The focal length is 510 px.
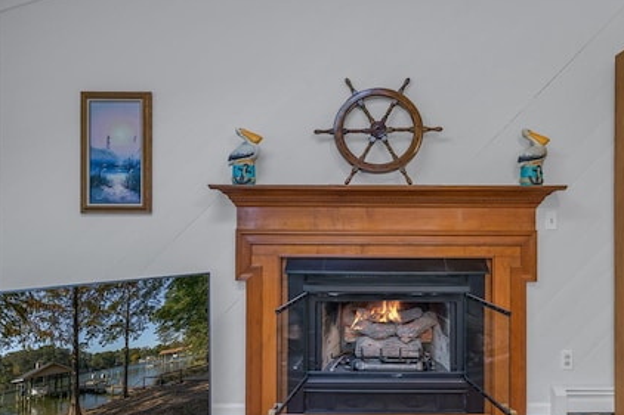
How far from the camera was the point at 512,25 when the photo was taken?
262 cm

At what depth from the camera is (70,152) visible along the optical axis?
2903 millimetres

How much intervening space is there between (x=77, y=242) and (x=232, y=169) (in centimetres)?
94

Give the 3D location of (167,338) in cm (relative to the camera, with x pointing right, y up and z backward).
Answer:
(-63, -59, -237)

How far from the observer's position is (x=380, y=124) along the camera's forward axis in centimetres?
266

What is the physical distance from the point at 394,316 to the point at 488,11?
173cm

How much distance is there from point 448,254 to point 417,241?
179 mm

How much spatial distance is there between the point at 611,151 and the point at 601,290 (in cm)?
74

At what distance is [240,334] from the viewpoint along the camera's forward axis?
110 inches

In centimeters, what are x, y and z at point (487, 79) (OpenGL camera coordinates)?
(93, 68, -263)

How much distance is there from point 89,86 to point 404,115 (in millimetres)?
1668

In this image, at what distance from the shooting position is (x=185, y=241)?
2.83 metres

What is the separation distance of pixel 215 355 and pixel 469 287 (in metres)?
1.40

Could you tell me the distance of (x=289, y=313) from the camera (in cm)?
271

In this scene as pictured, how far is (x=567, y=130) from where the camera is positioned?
8.44 feet

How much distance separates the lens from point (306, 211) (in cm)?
270

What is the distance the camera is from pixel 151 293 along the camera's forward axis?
2.33 m

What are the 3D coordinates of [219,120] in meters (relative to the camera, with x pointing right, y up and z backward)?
(-0.48, 0.46, -2.81)
